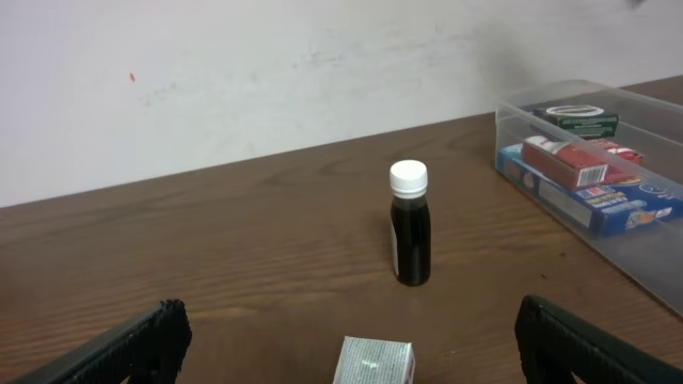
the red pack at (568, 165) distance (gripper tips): 0.341 m.
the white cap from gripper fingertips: 0.197 m.
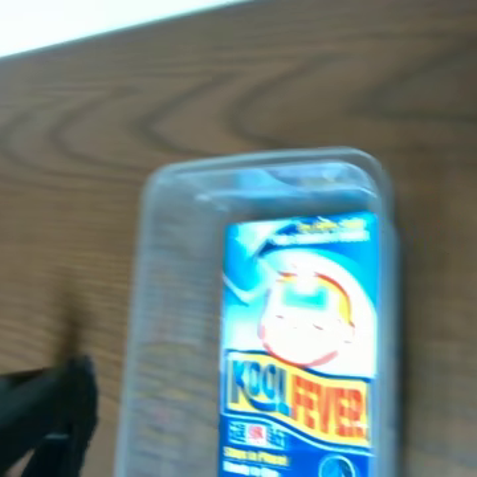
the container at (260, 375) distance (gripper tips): 0.175 m.
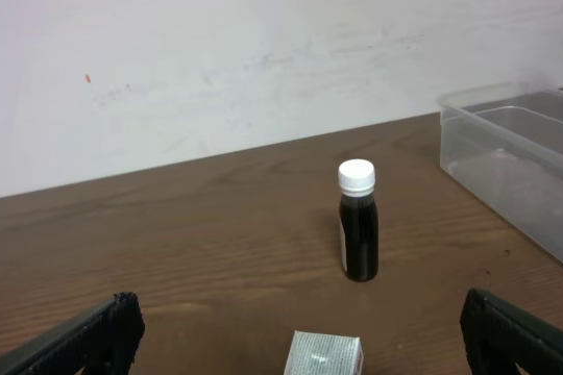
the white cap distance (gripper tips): 0.198 m.
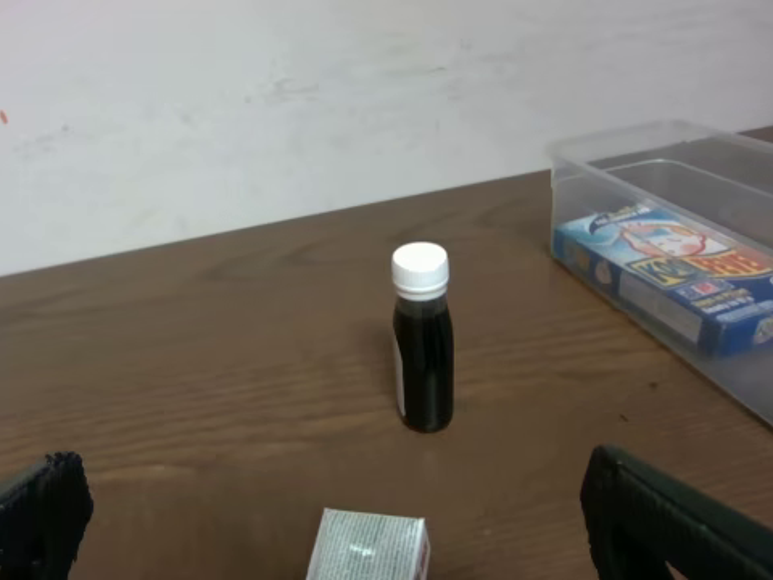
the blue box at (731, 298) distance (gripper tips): 0.315 m.
